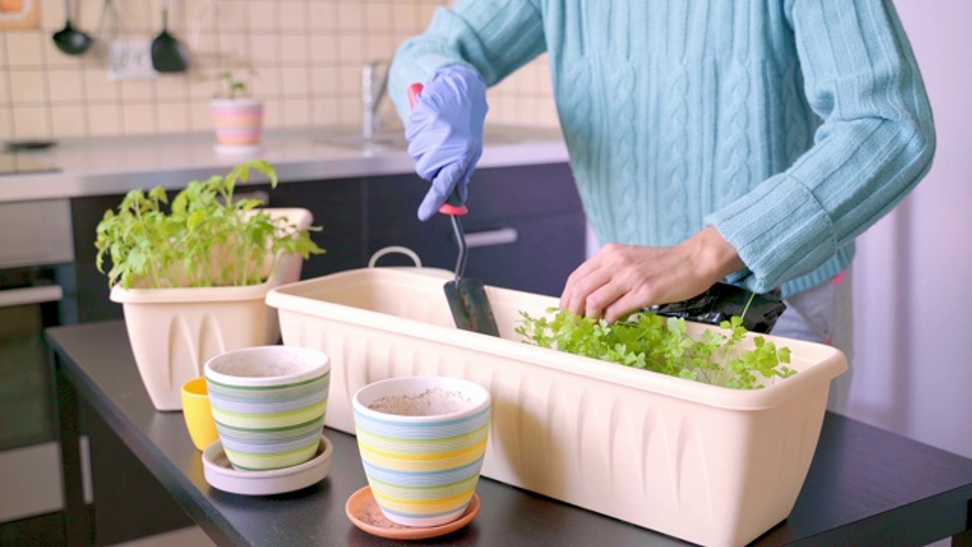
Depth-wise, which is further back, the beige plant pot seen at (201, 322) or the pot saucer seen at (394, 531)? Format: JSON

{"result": "beige plant pot"}

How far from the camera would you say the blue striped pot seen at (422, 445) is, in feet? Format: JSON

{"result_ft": 4.9}

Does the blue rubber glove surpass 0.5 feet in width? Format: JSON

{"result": false}

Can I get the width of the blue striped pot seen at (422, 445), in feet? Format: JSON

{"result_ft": 0.4}

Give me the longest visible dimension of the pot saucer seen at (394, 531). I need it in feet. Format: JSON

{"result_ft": 0.4}

